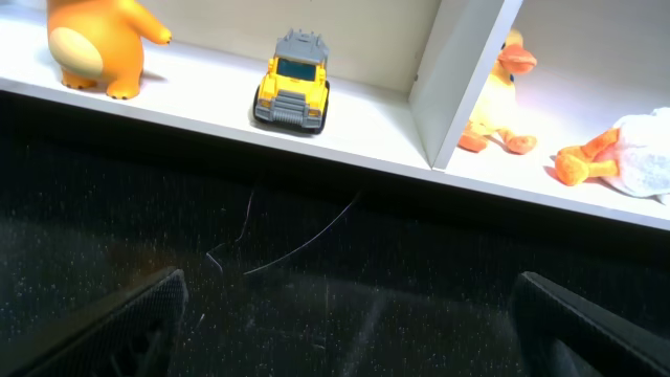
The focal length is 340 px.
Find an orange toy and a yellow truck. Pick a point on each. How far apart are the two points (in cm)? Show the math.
Orange toy: pixel (96, 27), depth: about 25.0 cm
Yellow truck: pixel (294, 88), depth: about 27.5 cm
Gap across the image: about 15.0 cm
Depth gap = 27.5 - 25.0 = 2.5 cm
Straight-line distance = sqrt(gap across the image^2 + depth gap^2) = sqrt(15.0^2 + 2.5^2) = 15.2 cm
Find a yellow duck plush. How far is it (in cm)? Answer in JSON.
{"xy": [492, 120], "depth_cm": 35.2}
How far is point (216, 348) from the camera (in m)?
0.225
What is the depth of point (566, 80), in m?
0.395
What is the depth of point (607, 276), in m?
0.370
